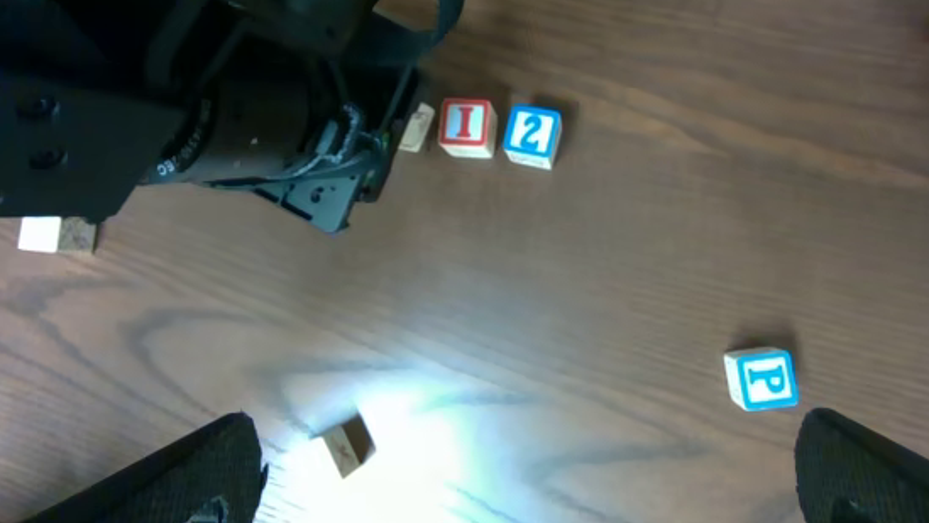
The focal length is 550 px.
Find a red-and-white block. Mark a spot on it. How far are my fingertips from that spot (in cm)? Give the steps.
Where the fingertips would meet: at (518, 454), depth ≈ 9.5 cm
Red-and-white block: at (469, 119), depth ≈ 34.0 cm
Forward = object depth - fingertip depth = 34.0 - 9.5 = 24.5 cm
Right of the fingertips ≈ -3.1 cm
Down from the fingertips ≈ -11.7 cm
Total distance = √(forward² + right² + down²) = √(24.5² + (-3.1)² + (-11.7)²) = 27.3 cm
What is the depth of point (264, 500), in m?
0.369
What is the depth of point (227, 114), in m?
0.153
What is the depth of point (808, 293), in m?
0.335
